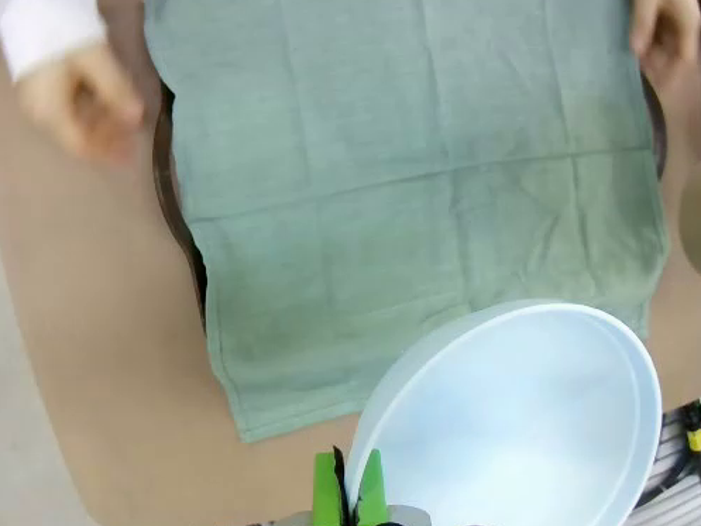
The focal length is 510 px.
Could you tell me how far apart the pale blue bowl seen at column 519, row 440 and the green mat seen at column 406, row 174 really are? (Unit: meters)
0.274 m
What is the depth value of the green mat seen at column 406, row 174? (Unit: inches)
15.9 in
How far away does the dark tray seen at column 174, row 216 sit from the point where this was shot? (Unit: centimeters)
37.2 cm
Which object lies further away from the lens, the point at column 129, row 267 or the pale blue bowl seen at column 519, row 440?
The point at column 129, row 267
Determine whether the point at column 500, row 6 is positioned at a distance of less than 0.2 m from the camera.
Nope
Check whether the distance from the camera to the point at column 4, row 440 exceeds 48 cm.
Yep
